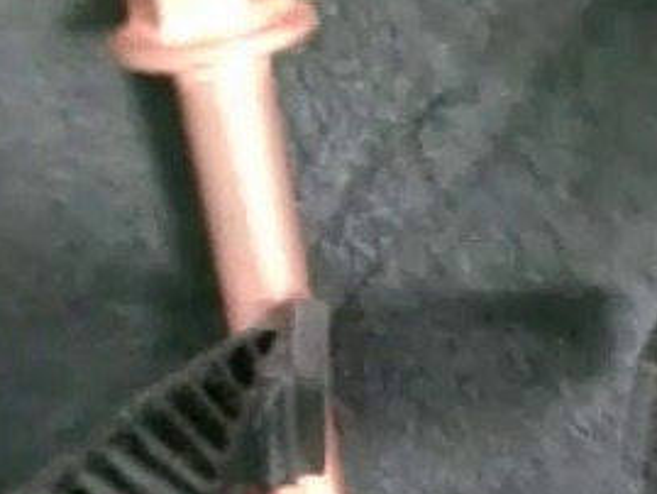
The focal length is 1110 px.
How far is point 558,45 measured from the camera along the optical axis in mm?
113

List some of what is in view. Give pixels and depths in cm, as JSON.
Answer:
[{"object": "copper bolt", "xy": [235, 147], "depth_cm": 11.5}]

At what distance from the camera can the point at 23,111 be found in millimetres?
120

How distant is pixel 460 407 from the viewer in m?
0.136

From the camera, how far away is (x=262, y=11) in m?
0.109

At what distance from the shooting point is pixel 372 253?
12.7cm

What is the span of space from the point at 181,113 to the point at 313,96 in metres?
0.014

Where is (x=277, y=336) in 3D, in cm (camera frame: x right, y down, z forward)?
(-0.5, 0.9, 11.9)

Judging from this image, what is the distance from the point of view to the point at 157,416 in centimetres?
10.5

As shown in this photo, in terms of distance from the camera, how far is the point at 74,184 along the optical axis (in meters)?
0.124

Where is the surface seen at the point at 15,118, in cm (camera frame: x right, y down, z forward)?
(-3.4, -1.4, 12.1)

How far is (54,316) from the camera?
133 mm

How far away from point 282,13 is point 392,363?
46 mm

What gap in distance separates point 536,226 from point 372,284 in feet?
0.066

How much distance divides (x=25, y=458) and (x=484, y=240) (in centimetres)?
6.4
